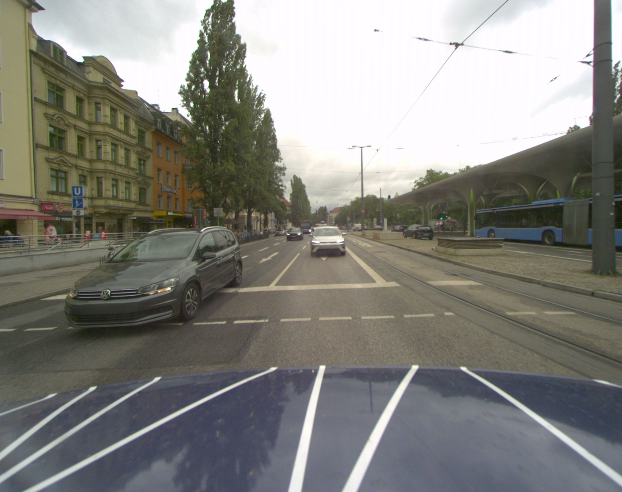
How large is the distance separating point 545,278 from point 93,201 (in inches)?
1240

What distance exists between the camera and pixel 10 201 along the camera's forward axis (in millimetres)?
18663

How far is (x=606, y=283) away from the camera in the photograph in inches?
253

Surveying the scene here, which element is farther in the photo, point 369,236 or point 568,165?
point 369,236

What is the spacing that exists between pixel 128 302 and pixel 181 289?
3.48 ft

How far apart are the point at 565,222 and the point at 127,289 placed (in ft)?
71.5

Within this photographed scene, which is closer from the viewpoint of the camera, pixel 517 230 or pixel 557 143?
pixel 557 143

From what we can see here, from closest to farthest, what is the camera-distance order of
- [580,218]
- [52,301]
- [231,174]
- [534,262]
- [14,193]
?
[52,301] → [534,262] → [580,218] → [14,193] → [231,174]

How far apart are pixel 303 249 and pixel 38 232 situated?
1902 cm

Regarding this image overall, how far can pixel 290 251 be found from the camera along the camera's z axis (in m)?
18.3

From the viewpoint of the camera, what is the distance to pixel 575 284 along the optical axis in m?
6.42

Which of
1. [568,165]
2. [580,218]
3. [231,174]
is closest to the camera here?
[580,218]

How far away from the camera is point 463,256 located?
1115 centimetres

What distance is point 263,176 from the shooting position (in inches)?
1964

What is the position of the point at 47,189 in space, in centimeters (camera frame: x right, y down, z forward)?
(-1952, -426, 2114)

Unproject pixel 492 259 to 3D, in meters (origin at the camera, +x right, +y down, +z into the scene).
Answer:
(7.48, 0.55, 11.01)

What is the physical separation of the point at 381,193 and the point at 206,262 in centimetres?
7445

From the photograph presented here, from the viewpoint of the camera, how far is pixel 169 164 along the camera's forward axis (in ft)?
122

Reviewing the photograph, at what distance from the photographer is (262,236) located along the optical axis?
36.0m

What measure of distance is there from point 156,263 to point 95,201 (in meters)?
24.7

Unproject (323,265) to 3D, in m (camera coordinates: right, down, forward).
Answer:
(0.58, 0.78, 11.74)

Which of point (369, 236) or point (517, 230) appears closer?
point (517, 230)

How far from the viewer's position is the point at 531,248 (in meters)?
16.6
